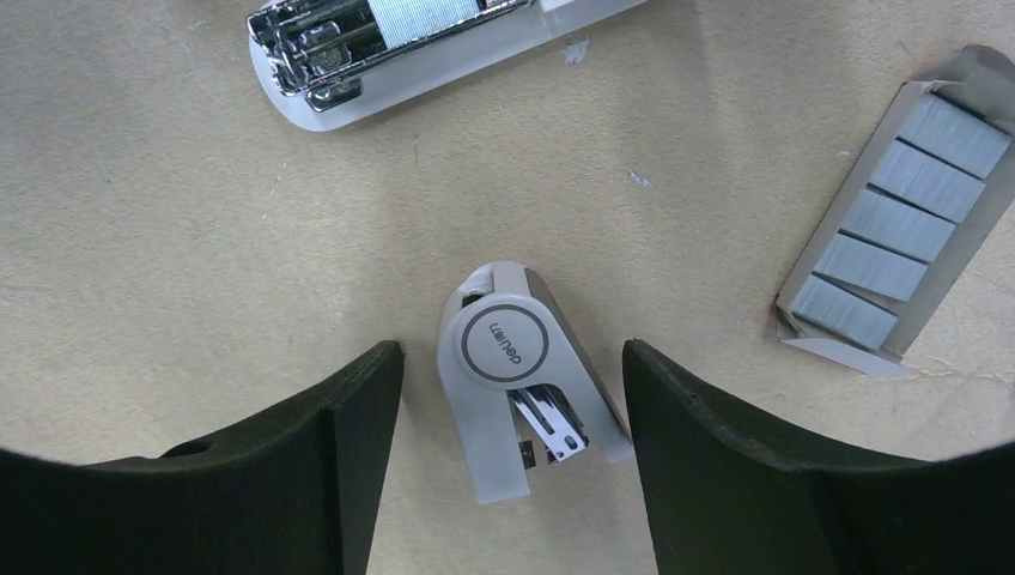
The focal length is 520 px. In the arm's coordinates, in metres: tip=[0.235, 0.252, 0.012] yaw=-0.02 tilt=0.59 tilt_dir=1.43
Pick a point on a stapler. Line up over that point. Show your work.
Stapler: pixel (516, 368)
Spot straight below the gripper: (511, 349)
Gap right in the image ≈ 0.000 m
Gap up in the image ≈ 0.005 m, after correcting for the viewing angle (in raw pixels, the point is below the landing spot)
Image right, in the arm's axes = (cos(yaw), sin(yaw)) = (cos(-0.02), sin(-0.02)) = (1.000, -0.020)
Image up, in the arm's axes = (-sin(yaw), cos(yaw)) = (0.020, 1.000)
Move = gap right * image right + gap up * image up = 0.000 * (1.000, -0.020) + 0.005 * (0.020, 1.000) = (0.000, 0.005) m
Goal = tip + move = (0.235, 0.252) + (0.000, 0.005) = (0.235, 0.257) m
Distance to move = sqrt(0.000^2 + 0.005^2) = 0.005 m
Lined up before the move (within 0.02 m)? 0.005 < 0.02, so yes
